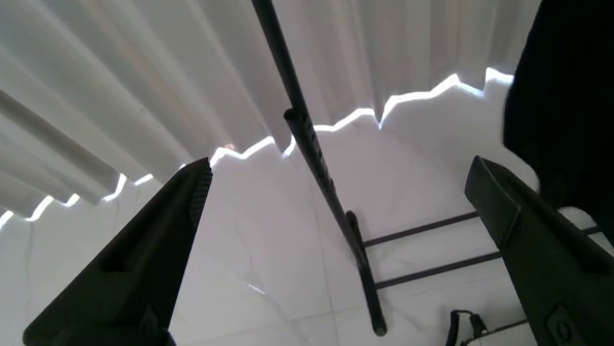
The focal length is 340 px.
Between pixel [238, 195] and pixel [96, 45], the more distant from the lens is pixel [238, 195].
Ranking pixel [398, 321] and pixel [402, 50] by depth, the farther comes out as pixel [402, 50].
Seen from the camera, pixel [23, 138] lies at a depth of 1.212 meters.
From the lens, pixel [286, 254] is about 1.149 meters away.
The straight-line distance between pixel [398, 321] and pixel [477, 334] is 0.275 meters.
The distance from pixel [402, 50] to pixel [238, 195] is 0.809 meters.
